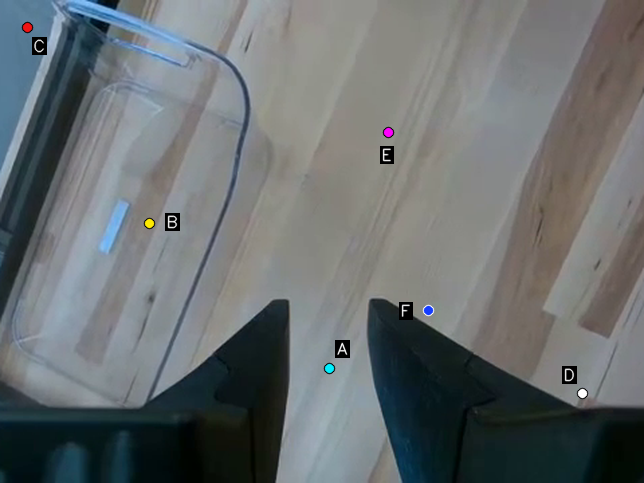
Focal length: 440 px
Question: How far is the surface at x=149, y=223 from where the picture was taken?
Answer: 31.6 centimeters

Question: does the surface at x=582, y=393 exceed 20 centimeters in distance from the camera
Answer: yep

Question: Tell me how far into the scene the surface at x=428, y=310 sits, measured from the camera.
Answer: 29.9 centimeters

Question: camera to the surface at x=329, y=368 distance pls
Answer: 30.5 centimeters

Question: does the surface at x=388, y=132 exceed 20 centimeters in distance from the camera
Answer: yep

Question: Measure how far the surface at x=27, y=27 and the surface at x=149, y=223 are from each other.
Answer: 17.8 centimeters

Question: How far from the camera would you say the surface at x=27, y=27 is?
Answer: 31.6 centimeters

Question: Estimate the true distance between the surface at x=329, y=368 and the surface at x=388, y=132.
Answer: 16.8 centimeters

